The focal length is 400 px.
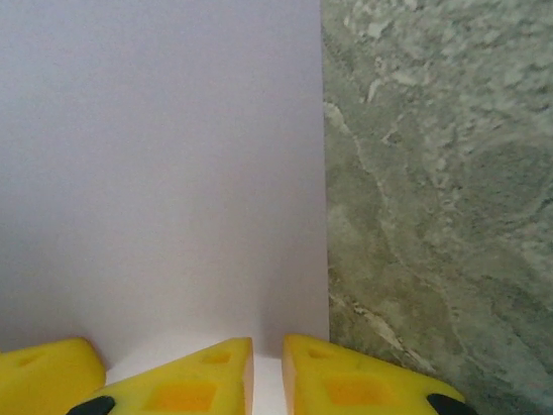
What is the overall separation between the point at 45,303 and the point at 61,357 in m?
0.031

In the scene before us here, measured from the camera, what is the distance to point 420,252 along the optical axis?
0.065 meters

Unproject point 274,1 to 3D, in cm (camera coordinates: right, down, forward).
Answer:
(0.0, -3.3, 6.3)

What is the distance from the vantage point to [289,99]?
0.068m

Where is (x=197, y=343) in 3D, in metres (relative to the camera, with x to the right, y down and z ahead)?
(-0.020, 0.035, 0.100)

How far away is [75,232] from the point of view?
0.333 ft

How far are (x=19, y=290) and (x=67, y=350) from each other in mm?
38

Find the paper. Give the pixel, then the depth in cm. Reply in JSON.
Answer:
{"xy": [135, 152], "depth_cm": 8.5}

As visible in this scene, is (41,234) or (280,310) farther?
(41,234)

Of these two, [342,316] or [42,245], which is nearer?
[342,316]

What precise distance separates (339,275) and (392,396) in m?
0.023

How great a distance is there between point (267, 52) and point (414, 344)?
0.189ft

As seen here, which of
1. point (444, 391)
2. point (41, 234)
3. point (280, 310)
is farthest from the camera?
point (41, 234)

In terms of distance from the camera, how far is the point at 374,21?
0.057m

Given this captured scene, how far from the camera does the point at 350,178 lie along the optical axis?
0.068 meters

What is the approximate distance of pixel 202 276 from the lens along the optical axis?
90 mm

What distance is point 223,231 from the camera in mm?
83

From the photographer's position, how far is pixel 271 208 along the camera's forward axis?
3.01 inches
